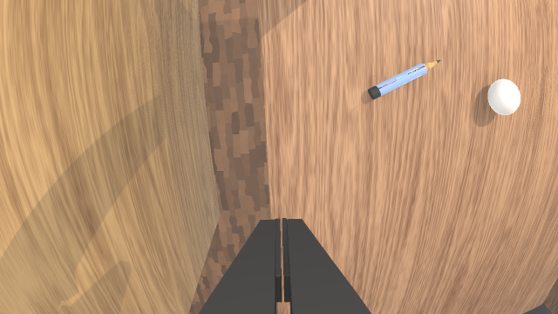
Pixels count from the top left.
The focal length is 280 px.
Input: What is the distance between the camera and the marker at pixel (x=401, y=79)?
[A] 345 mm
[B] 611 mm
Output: A
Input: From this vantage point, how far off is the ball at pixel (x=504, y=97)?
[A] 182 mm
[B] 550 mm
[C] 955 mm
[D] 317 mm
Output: D
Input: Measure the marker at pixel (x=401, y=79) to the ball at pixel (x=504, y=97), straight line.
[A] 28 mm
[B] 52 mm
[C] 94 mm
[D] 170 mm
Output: D
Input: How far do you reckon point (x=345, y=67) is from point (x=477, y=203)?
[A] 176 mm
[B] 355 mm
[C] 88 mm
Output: B
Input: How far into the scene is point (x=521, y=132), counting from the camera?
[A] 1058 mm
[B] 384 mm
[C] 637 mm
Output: B
